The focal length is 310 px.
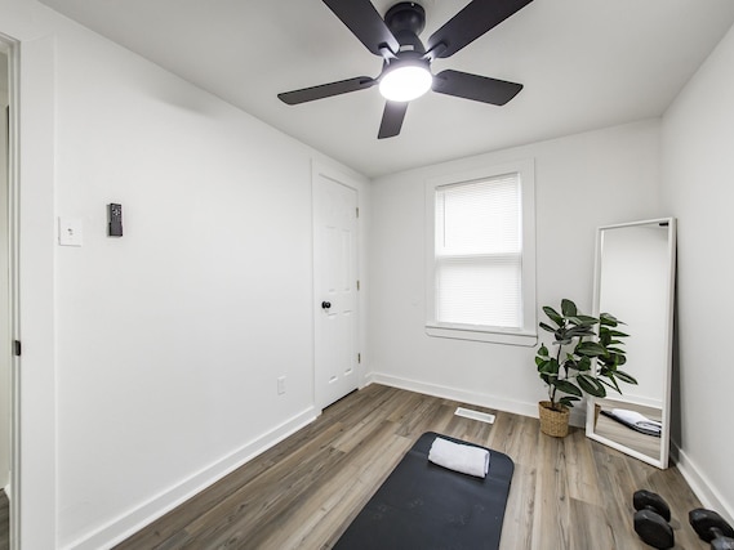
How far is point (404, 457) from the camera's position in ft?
7.03

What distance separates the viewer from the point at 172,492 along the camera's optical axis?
5.40 ft

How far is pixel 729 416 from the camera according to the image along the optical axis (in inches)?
63.8

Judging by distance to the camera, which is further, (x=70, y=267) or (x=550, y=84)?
(x=550, y=84)

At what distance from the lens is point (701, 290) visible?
74.5 inches

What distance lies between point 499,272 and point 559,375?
3.25 feet

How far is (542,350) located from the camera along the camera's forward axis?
8.51 ft

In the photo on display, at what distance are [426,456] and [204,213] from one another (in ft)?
7.18

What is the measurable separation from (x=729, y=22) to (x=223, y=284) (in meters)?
2.90

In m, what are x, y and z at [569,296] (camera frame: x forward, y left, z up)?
(2.69, -1.68, -0.18)

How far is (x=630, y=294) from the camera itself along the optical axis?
2373mm

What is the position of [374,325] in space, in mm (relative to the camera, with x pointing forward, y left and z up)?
(3648, -77, -594)

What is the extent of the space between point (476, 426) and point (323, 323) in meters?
1.56

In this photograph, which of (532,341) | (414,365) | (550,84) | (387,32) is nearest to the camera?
(387,32)

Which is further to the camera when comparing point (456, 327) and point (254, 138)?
point (456, 327)

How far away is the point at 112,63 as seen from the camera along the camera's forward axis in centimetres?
145

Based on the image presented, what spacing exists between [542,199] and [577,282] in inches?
30.2

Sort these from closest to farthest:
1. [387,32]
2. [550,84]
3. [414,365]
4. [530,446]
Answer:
[387,32]
[550,84]
[530,446]
[414,365]

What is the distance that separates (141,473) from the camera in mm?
1528

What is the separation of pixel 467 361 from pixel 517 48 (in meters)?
2.51

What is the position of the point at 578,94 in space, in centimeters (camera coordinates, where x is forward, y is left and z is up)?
(206, -134, 116)

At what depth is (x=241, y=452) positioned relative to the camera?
205 cm
